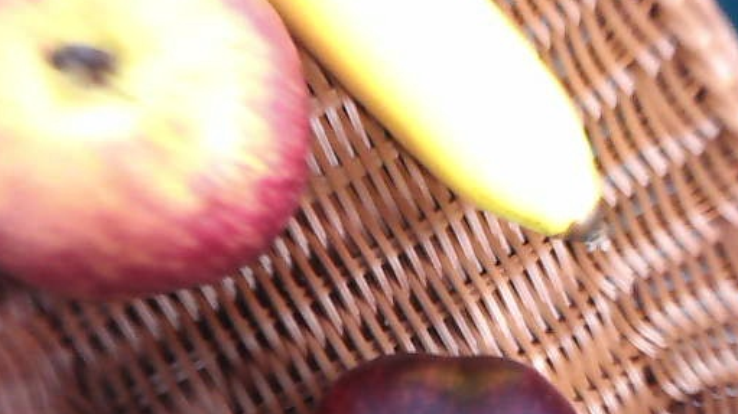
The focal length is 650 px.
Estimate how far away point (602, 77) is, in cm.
15.9
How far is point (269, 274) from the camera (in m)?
0.172
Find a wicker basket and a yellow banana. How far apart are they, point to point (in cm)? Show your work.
Wicker basket: pixel (717, 342), depth ≈ 17.1 cm
Yellow banana: pixel (409, 32), depth ≈ 14.2 cm
Difference across the image ≈ 10.4 cm
Depth difference = 17.1 − 14.2 = 2.9 cm
Total distance = √(difference across the image² + depth difference²) = √(10.4² + 2.9²) = 10.8 cm
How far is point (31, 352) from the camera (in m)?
0.150
